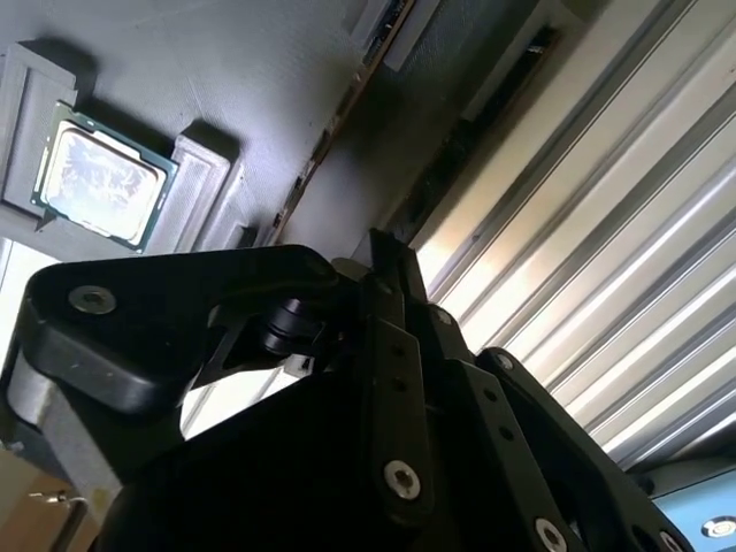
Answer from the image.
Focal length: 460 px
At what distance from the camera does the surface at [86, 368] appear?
The depth is 66 millimeters.

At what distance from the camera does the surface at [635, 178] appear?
The depth is 166 millimeters.

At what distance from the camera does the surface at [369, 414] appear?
The depth is 71 millimeters.

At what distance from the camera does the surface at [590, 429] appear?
The depth is 236 millimeters.

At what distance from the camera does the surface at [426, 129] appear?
The depth is 150 millimeters.

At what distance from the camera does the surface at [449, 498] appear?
The depth is 71 millimeters.

